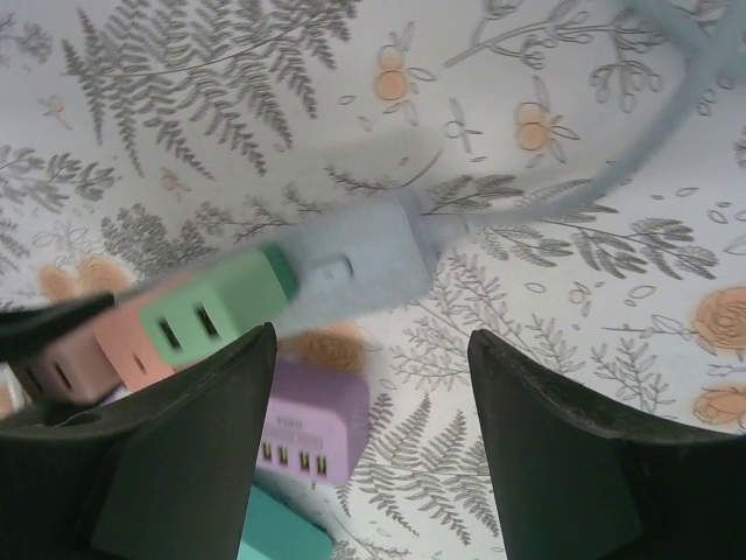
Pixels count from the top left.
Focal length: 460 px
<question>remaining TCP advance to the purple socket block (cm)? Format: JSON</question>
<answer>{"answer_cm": 0.7}</answer>
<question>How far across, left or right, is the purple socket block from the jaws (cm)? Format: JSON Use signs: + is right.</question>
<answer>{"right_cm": -2.6}</answer>
